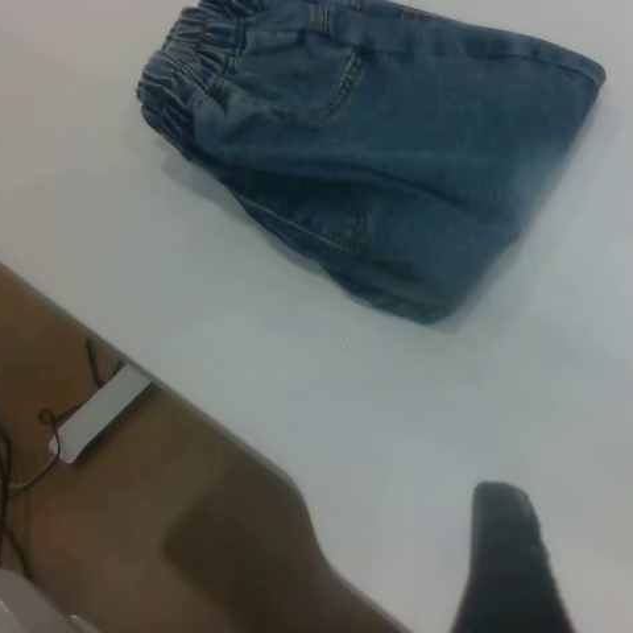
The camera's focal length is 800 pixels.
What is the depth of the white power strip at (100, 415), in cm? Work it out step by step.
Actual size: about 5.9 cm
Edges: (87, 401), (109, 424)
Apparent size = sqrt((109 - 87)^2 + (424 - 401)^2) = 32 px
Distance = focal length * actual size / apparent size = 800 * 5.9 / 32 = 147.5 cm
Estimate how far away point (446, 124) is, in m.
0.480
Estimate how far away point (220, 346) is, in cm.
47.3
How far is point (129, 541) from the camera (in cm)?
136.9
